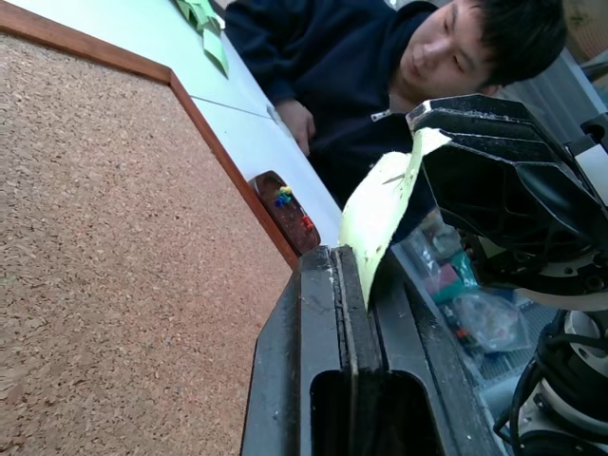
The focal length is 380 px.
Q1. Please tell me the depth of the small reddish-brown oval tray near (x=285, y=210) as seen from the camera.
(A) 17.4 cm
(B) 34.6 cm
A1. B

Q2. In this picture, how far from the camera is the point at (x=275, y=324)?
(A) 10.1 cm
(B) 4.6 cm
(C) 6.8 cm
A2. C

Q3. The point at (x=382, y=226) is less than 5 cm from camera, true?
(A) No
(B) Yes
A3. A

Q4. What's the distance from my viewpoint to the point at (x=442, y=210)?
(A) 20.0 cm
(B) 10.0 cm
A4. B

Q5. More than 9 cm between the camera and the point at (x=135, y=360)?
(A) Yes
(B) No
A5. A

